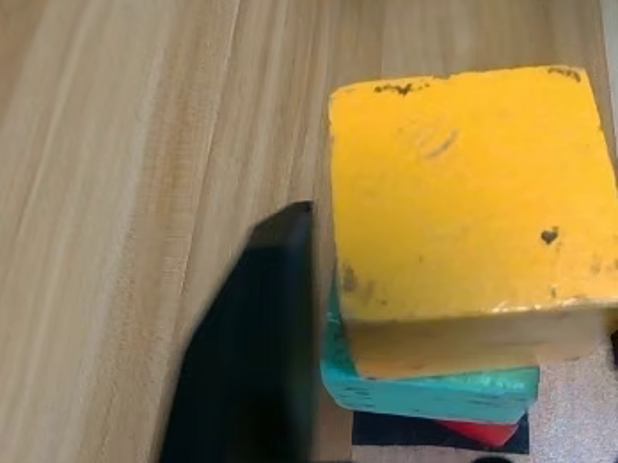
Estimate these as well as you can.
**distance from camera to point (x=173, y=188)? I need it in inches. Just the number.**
10

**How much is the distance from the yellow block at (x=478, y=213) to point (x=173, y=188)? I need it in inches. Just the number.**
6

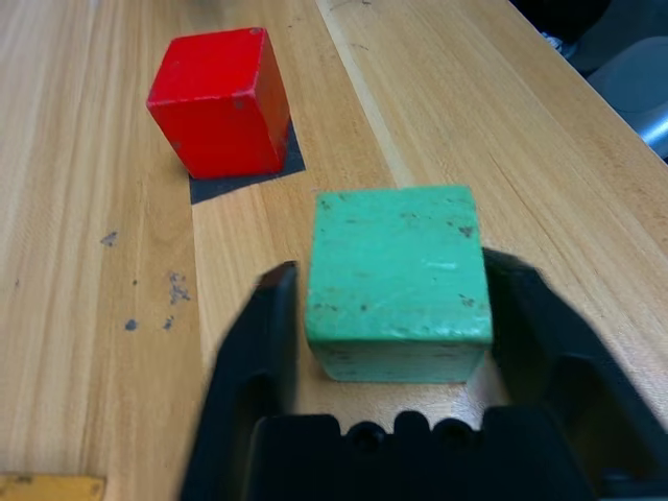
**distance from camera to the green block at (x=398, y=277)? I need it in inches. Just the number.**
4

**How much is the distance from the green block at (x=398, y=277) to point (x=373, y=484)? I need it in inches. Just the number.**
2

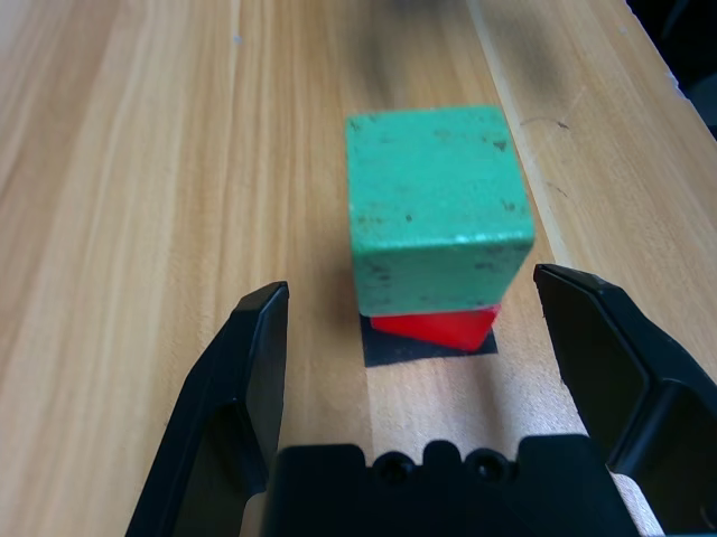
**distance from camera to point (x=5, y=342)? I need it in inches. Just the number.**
7

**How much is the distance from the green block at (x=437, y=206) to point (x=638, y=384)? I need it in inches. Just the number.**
2

